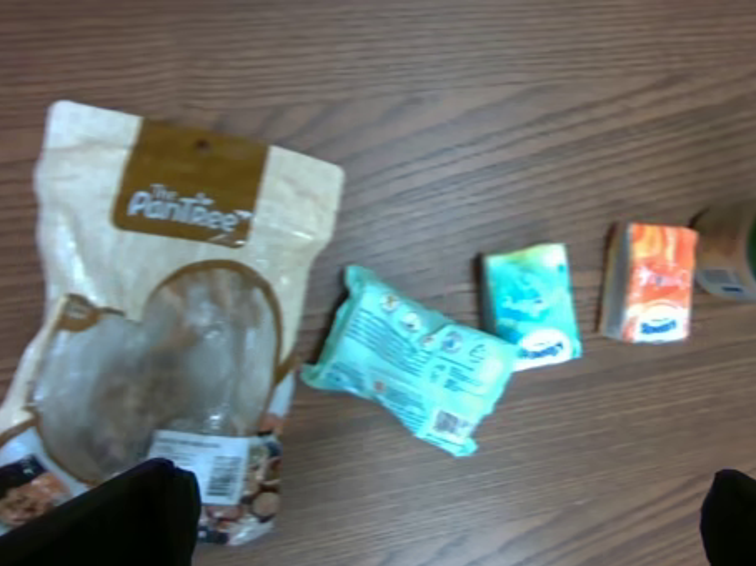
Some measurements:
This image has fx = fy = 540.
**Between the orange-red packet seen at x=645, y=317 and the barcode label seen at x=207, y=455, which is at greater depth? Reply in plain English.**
The orange-red packet, it's more distant.

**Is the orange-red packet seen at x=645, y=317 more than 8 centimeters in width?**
no

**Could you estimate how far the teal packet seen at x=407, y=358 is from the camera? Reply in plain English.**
Roughly 31.9 centimeters.

